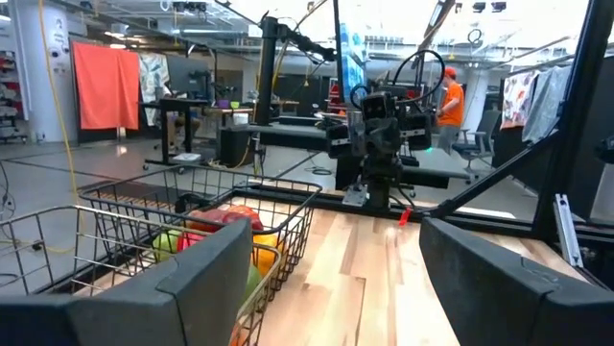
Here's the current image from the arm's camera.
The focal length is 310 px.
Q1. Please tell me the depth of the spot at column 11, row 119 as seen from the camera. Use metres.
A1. 4.679 metres.

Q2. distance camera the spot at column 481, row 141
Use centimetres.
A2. 487.9 centimetres.

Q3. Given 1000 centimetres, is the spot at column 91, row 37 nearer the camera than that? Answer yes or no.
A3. Yes.

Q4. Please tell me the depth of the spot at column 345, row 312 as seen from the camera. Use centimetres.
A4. 39.7 centimetres.

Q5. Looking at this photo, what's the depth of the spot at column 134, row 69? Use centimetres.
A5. 520.6 centimetres.

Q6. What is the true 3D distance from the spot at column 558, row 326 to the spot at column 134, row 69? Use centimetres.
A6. 623.1 centimetres.

